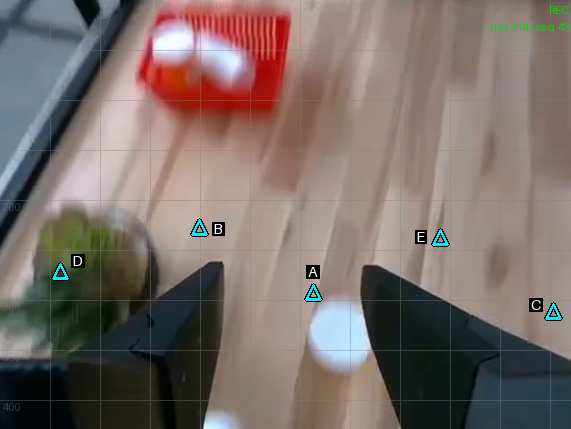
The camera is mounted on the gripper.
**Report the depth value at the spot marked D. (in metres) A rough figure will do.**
0.27

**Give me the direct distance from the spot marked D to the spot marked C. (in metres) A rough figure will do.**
0.41

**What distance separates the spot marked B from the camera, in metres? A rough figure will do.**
0.38

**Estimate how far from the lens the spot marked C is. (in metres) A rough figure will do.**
0.34

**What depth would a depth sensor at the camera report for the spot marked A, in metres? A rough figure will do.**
0.35

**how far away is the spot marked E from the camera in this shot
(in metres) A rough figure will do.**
0.37

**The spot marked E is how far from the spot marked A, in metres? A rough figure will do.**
0.13

